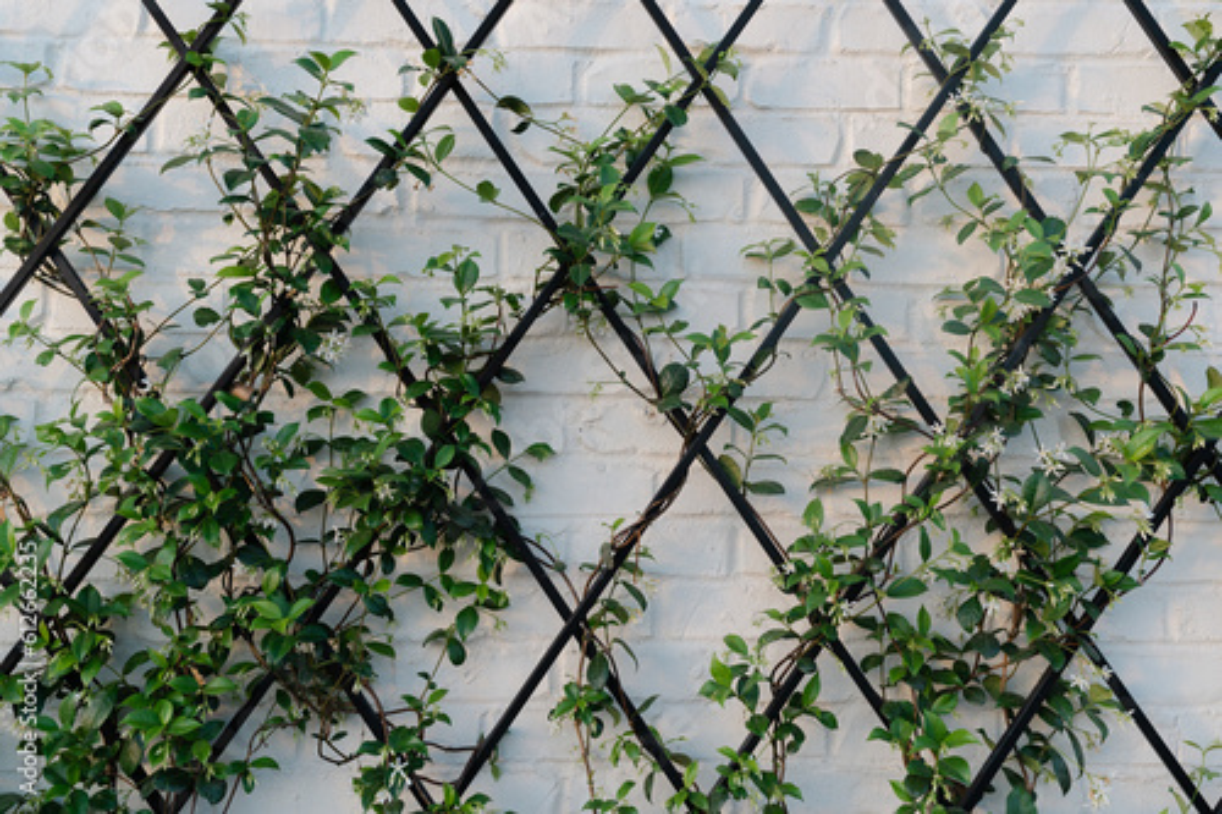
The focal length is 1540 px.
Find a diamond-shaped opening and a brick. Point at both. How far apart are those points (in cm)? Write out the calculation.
Diamond-shaped opening: pixel (695, 619), depth ≈ 212.6 cm
Brick: pixel (824, 84), depth ≈ 217.0 cm
Gap in the image plane ≈ 77.1 cm
Depth gap = 217.0 - 212.6 = 4.4 cm
Straight-line distance = sqrt(gap in the image plane^2 + depth gap^2) = sqrt(77.1^2 + 4.4^2) = 77.2 cm
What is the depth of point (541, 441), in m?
2.124
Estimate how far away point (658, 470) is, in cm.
212.9
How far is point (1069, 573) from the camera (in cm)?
208.3
